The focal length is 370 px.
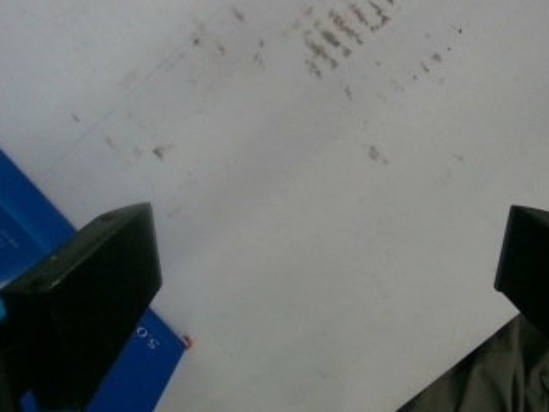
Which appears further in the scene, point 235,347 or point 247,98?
point 235,347

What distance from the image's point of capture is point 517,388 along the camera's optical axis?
372 mm

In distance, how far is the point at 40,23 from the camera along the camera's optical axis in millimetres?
242

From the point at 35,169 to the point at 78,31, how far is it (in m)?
0.094

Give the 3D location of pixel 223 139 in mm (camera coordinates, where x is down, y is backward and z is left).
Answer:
(-44, -251, 33)

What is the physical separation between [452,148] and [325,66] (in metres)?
0.103

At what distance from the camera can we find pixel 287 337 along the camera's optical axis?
27.0 centimetres

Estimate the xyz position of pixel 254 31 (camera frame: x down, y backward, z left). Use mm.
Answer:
(-113, -241, 13)

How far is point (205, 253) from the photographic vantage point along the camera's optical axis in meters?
0.261

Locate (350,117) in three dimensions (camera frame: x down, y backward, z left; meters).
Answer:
(-0.059, -0.248, -0.051)

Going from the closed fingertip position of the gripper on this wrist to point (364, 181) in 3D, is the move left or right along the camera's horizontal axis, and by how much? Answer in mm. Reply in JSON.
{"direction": "right", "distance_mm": 48}

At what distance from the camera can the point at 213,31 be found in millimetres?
242

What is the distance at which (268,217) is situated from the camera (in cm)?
25.8

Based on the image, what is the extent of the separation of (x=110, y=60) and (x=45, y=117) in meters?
0.057

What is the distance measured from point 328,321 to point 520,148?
0.596 ft

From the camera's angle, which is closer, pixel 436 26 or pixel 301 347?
pixel 436 26

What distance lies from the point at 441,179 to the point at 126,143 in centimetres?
21.6

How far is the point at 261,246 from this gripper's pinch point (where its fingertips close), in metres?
0.151

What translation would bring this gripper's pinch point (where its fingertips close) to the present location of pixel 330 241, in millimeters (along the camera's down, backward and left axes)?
(17, -147, -25)

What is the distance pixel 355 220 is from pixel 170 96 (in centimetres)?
15.0

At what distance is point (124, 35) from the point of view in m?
0.242

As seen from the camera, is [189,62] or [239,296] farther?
[239,296]

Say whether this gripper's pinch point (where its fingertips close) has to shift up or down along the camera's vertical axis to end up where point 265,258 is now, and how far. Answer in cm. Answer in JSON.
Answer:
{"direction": "down", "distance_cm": 2.9}

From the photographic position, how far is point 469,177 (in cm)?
25.3

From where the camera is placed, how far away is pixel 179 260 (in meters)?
0.262
